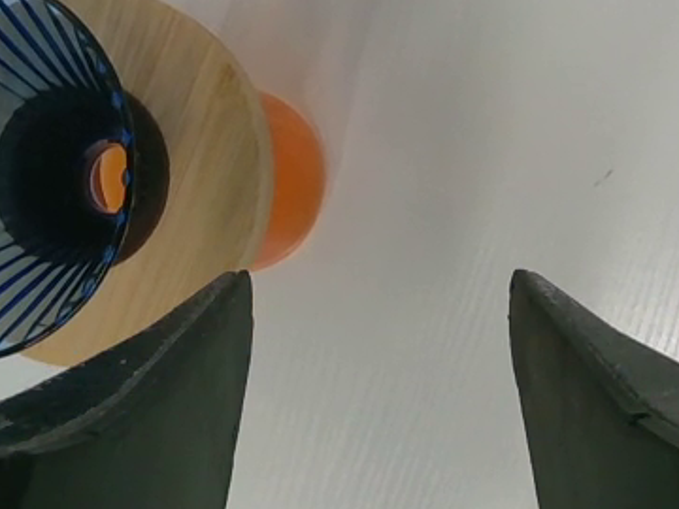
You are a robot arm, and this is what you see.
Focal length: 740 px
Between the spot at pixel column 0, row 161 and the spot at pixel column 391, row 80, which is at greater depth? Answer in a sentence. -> I think the spot at pixel column 391, row 80.
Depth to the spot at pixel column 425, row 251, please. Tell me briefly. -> Estimated at 35.0 cm.
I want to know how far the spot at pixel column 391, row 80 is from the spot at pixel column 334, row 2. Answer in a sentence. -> I get 4.8 cm.
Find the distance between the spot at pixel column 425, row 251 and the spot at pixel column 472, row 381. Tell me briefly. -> Just about 6.5 cm.
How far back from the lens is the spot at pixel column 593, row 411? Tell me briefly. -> Estimated at 9.1 cm.
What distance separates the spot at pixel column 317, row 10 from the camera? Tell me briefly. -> Close to 35.7 cm.
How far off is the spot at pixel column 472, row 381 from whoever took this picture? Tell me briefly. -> About 34.8 cm.
